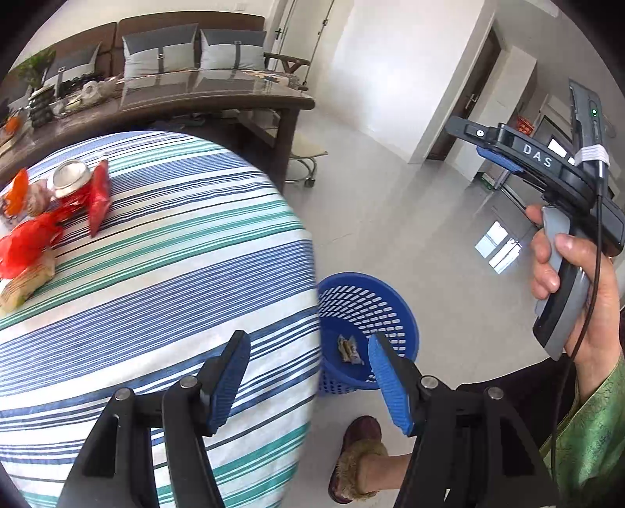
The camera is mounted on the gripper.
**Question:** Measure pixel column 211, row 230 to pixel column 256, row 224, straight line. In m, please.
**Answer:** 0.046 meters

**Question:** Checking: how far is pixel column 271, row 99 from my camera right now (m)?
**Answer:** 0.523 meters

**Question:** striped table visible?
**Answer:** yes

